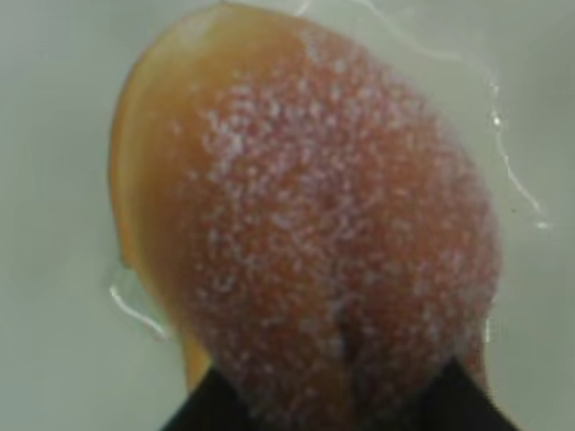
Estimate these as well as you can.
Query: Going by depth from the camera, is the bread at pixel 309,286 the nearer one relative to point 104,34? Answer in JSON.
Result: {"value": true}
Query: How far into the scene is point 182,187, counting from the camera? (Unit: inches) Roughly is fine. Answer in JSON.
Result: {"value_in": 4}
Query: please estimate depth for point 296,143
(Unit: inches) Roughly is fine. Answer in JSON.
Result: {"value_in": 4}
Query: Which object lies further away from the lens, point 171,160 or point 90,248? Answer in JSON.
Result: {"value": "point 90,248"}
Query: Point 104,34 is how far from the bread at pixel 309,286? (Unit: inches) Roughly is fine. Answer in JSON.
Result: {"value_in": 5}
Query: What's the range from the camera to point 45,133? (Unit: inches) Roughly is fine. Answer in JSON.
Result: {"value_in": 7}
